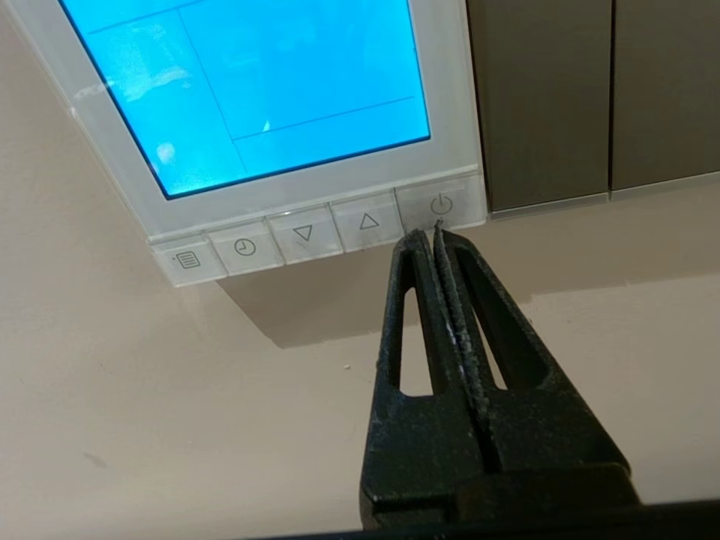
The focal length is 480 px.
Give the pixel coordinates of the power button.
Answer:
(441, 205)

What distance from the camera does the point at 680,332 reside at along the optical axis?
167 millimetres

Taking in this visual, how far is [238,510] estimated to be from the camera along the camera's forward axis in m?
0.231

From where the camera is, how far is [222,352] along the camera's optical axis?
17.0 centimetres

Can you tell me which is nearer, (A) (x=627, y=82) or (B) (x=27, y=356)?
(A) (x=627, y=82)

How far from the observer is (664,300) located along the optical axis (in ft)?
0.519

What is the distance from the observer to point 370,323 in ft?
0.531

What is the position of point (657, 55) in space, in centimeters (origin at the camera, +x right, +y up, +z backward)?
(6.3, 4.5, -10.0)

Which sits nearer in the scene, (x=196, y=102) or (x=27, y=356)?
(x=196, y=102)

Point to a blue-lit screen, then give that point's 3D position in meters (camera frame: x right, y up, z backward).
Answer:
(261,74), at (-0.020, 0.040, -0.100)

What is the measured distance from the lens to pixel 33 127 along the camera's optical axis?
0.124 metres

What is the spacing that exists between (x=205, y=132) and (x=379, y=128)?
0.038 m

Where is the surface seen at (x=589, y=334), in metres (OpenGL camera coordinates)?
(0.081, -0.023, -0.167)

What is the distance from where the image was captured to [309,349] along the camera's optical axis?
0.554 ft

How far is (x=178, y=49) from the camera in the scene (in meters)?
0.096

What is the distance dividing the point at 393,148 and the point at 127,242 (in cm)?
8.6

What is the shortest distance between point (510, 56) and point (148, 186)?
8.6 centimetres

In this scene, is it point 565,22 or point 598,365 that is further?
point 598,365
